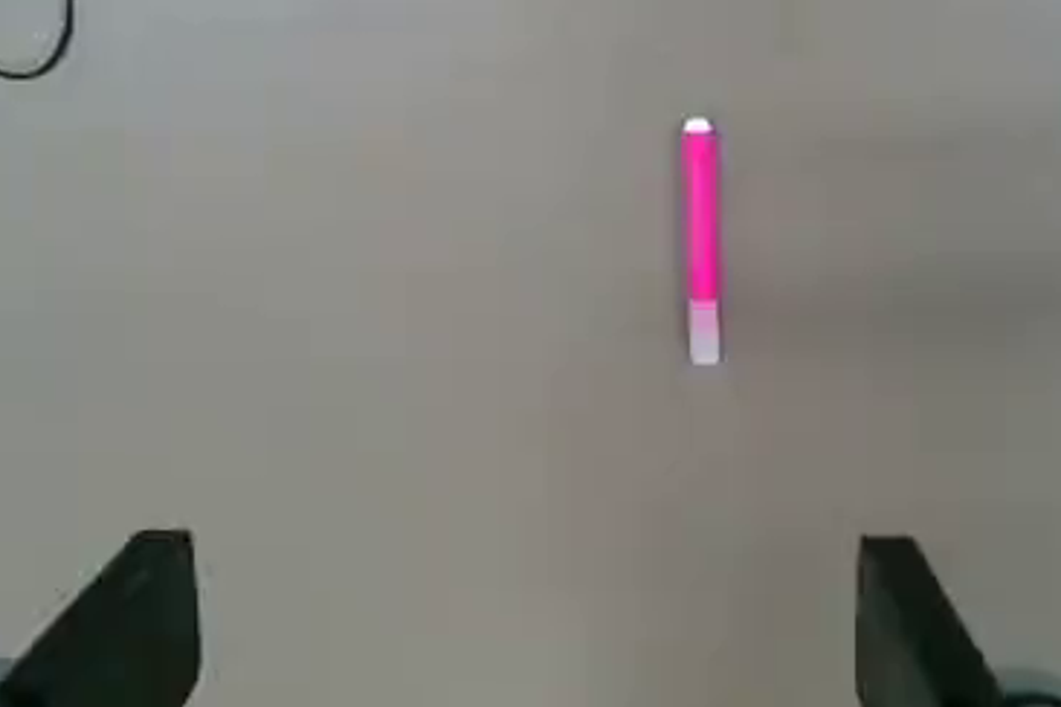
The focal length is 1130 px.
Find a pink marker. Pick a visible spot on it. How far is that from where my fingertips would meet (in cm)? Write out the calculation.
Where the fingertips would meet: pixel (534, 551), depth ≈ 15.6 cm
Pink marker: pixel (700, 140), depth ≈ 59.8 cm
Forward = object depth − fingertip depth = 59.8 − 15.6 = 44.2 cm
Right of the fingertips ≈ 6.5 cm
Down from the fingertips ≈ -7.5 cm
Straight-line distance = √(forward² + right² + down²) = √(44.2² + 6.5² + (-7.5)²) = 45.3 cm
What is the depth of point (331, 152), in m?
0.610
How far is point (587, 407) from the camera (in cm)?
62.5
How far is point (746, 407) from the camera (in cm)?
62.3
